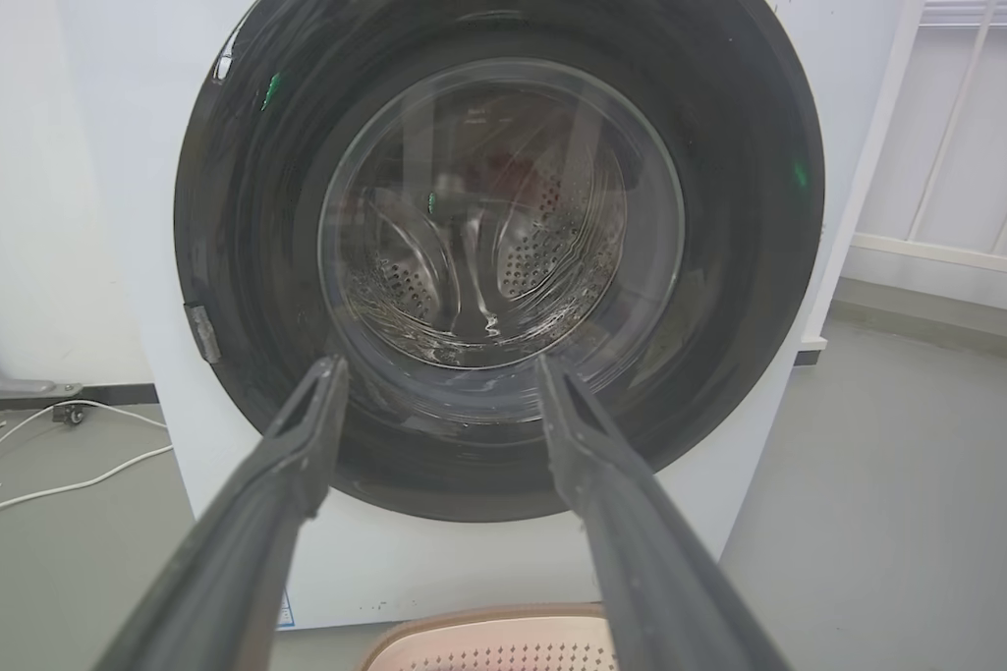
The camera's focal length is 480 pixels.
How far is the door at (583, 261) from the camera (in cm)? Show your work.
Physical span ≈ 48.7 cm
Edges: (177, 261), (812, 261)
Span in the image = 812 - 177 = 635 px
Distance = focal length × physical span / span in the image = 480 × 48.7 / 635 = 36.8 cm
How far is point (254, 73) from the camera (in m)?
0.29
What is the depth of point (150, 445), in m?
0.95
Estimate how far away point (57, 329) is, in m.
0.98
